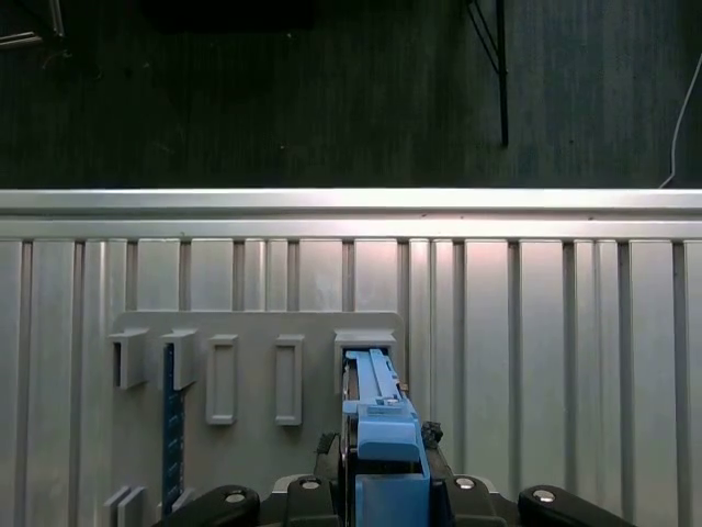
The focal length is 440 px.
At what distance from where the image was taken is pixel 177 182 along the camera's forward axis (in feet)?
3.750

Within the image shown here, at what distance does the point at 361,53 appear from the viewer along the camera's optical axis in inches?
45.19

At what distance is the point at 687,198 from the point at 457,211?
166mm

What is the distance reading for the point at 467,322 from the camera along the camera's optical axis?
311 mm

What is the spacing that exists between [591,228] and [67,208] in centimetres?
38.3

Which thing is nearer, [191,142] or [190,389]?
[190,389]

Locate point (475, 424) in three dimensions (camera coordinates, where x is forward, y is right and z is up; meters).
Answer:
(0.309, 0.090, -0.110)

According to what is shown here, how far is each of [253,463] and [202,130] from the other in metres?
1.034

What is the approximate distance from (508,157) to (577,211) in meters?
0.891

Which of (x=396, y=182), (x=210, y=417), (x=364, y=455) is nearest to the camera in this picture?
(x=364, y=455)

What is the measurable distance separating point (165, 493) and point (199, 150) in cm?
101.9

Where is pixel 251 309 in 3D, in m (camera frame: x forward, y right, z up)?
(0.312, -0.070, -0.028)

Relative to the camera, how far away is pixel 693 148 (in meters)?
1.136

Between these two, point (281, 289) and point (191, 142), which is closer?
point (281, 289)

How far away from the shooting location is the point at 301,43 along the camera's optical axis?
115.1 centimetres

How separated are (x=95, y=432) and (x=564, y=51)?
1.332 meters

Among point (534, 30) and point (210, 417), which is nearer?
point (210, 417)

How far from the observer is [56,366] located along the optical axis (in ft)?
1.025

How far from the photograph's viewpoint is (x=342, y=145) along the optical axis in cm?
113.6

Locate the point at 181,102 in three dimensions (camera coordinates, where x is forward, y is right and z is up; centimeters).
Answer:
(114.9, -44.7, 44.4)

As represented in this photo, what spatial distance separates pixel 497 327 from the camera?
0.311 m

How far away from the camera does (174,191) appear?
317 millimetres

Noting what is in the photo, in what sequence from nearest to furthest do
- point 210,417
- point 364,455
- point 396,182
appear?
point 364,455
point 210,417
point 396,182
